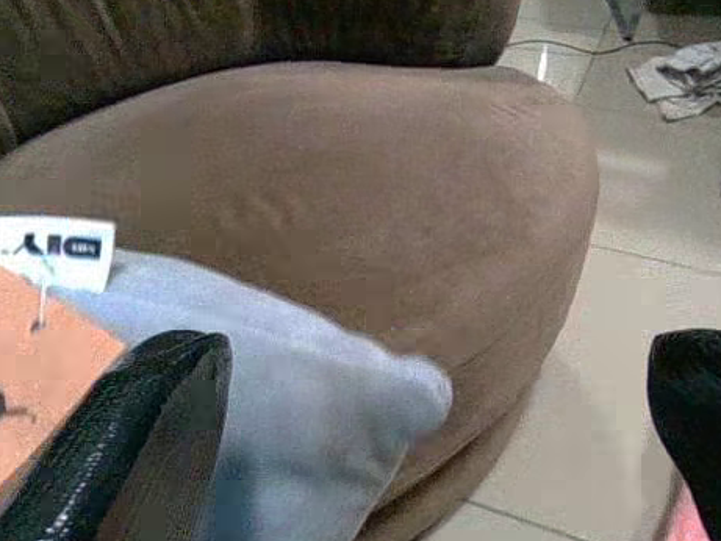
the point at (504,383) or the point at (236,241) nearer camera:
point at (236,241)
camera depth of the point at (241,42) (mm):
789
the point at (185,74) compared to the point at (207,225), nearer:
point at (207,225)
